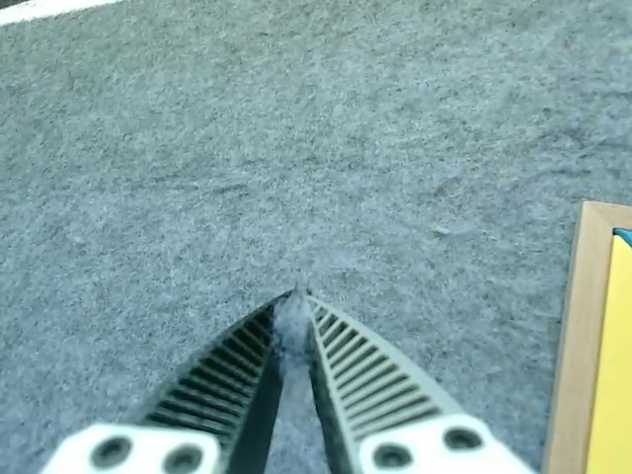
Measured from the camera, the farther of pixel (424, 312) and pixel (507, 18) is pixel (507, 18).
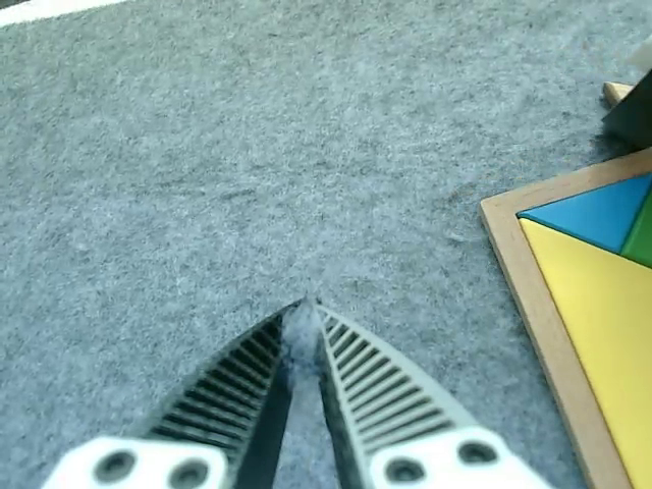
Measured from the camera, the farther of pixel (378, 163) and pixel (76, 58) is pixel (76, 58).
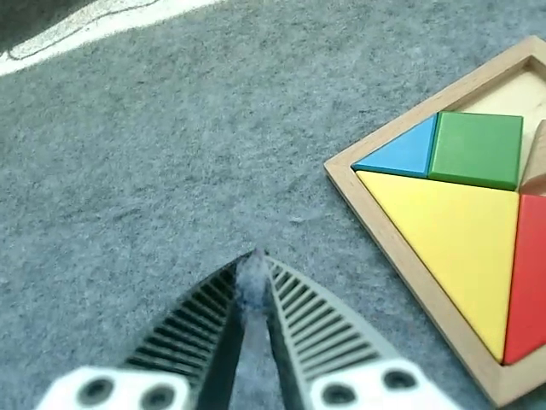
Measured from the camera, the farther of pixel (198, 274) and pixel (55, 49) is pixel (55, 49).
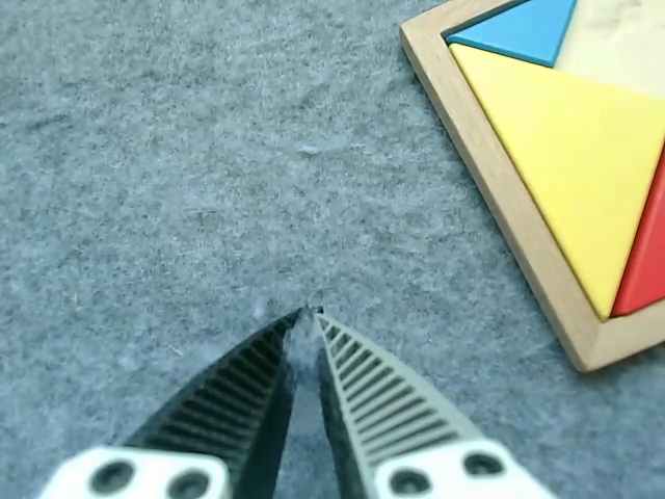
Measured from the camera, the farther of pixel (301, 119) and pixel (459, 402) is pixel (301, 119).
